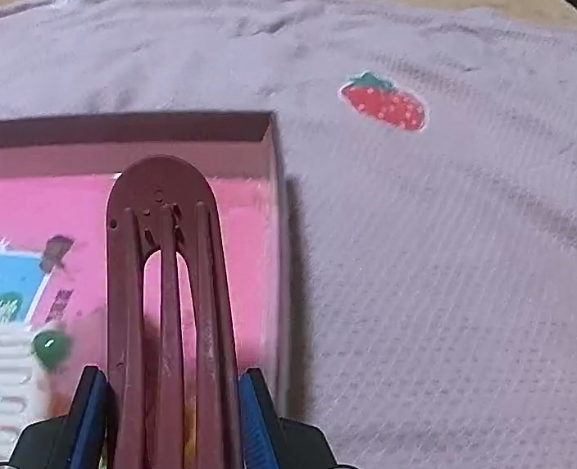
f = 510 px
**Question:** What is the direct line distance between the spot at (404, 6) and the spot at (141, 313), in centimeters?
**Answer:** 46.5 cm

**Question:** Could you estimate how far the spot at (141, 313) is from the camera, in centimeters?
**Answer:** 11.6 cm

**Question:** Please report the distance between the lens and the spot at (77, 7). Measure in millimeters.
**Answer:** 445 mm

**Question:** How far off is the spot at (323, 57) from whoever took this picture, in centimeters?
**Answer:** 36.2 cm

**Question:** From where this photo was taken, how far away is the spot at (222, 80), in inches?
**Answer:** 12.9 in

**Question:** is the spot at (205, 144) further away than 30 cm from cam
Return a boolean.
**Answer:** false

